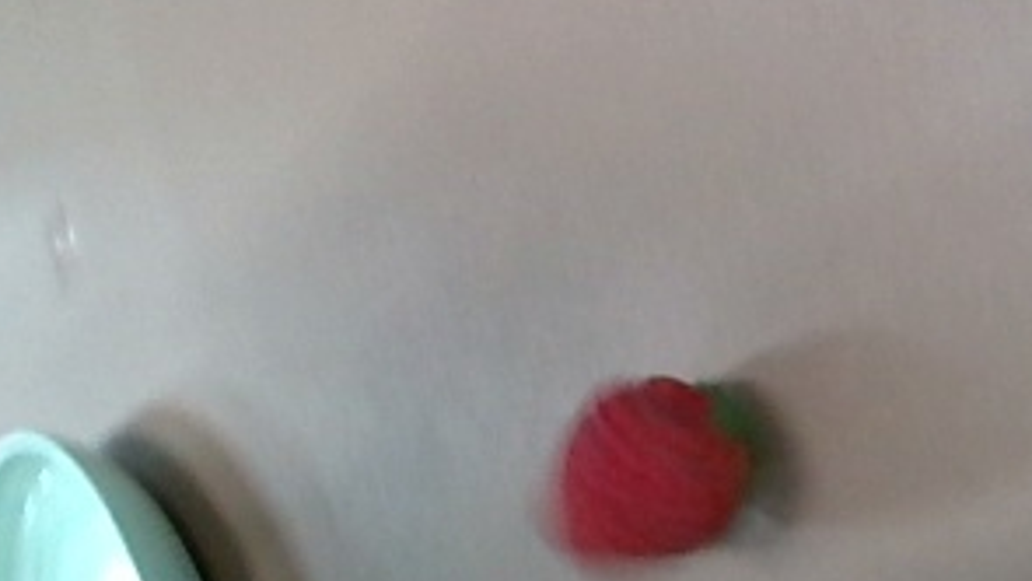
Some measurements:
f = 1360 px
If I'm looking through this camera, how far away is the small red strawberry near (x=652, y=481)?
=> It's roughly 0.231 m from the lens.
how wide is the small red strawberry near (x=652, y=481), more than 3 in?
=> No
